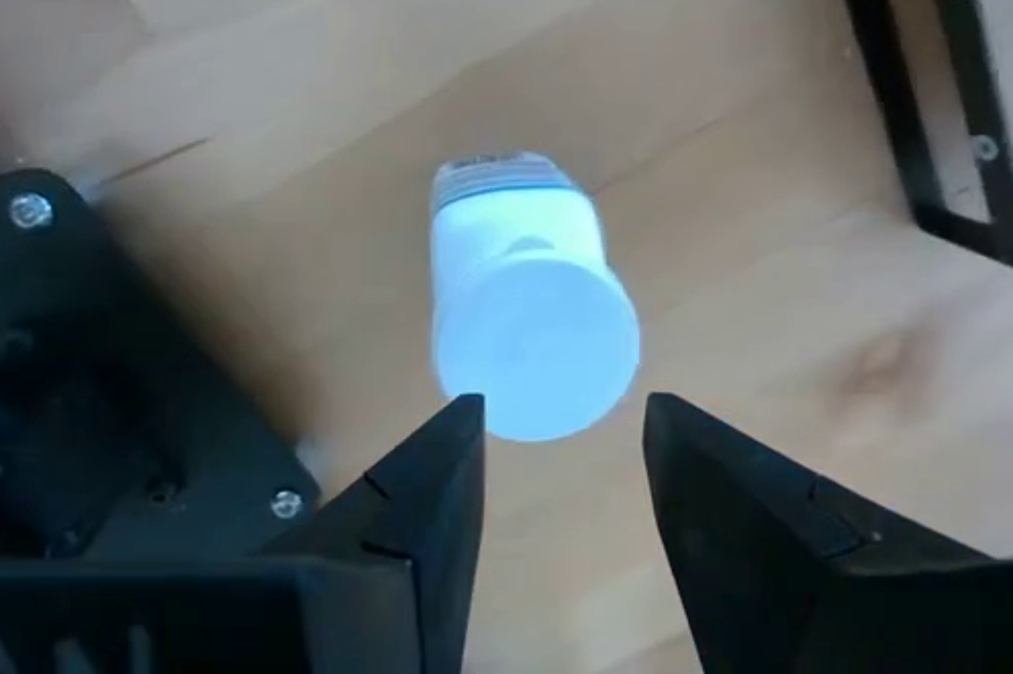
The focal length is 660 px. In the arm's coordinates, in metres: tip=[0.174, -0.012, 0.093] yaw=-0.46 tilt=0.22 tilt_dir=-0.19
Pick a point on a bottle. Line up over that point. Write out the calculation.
Bottle: at (525, 315)
Going straight down, the gripper lands at: (535, 393)
Offset right in the picture ≈ -0.002 m
Offset up in the picture ≈ 0.015 m
Picture right, in the arm's axes = (cos(yaw), sin(yaw)) = (cos(-0.46), sin(-0.46)) = (0.896, -0.444)
Picture up, in the arm's axes = (-sin(yaw), cos(yaw)) = (0.444, 0.896)
Move = offset right * picture right + offset up * picture up = -0.002 * (0.896, -0.444) + 0.015 * (0.444, 0.896) = (0.005, 0.014) m
Goal = tip + move = (0.174, -0.012) + (0.005, 0.014) = (0.179, 0.002) m
Length of the move = sqrt(0.005^2 + 0.014^2) = 0.015 m
Lined up before the move (within 0.02 m)? 0.015 < 0.02, so yes
